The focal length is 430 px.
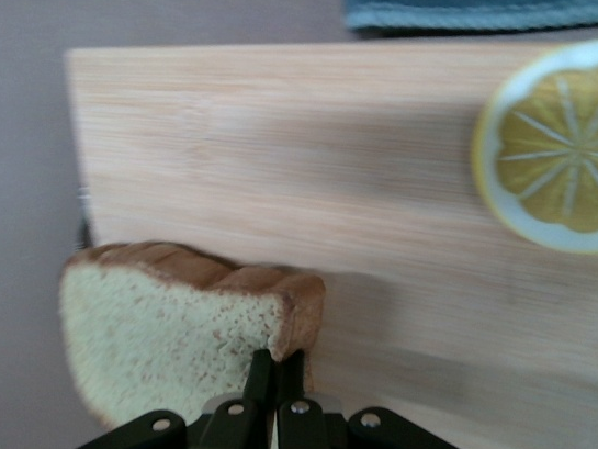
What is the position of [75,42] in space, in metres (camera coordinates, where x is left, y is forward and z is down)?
(0.105, 0.198, -0.085)

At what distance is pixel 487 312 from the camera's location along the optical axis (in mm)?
144

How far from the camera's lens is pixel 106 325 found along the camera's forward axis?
0.670 ft

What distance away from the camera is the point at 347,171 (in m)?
0.150

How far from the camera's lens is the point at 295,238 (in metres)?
0.167

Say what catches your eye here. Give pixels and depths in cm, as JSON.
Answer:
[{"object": "lemon slice", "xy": [574, 145], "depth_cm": 11.6}]

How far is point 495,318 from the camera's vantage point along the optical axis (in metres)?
0.143

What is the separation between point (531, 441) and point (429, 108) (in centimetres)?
12.4

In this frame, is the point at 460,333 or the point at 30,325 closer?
the point at 460,333

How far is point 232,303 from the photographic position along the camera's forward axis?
0.543 feet

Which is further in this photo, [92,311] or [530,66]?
[92,311]

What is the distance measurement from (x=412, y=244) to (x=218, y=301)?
7.8cm

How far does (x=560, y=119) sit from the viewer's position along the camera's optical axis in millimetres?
116

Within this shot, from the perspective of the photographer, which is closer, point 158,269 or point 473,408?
point 473,408

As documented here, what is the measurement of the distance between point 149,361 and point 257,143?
11.4 cm

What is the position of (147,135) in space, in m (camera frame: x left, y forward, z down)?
(0.066, 0.184, -0.039)

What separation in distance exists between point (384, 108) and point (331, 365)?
0.345 feet

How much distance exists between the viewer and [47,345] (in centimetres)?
28.1
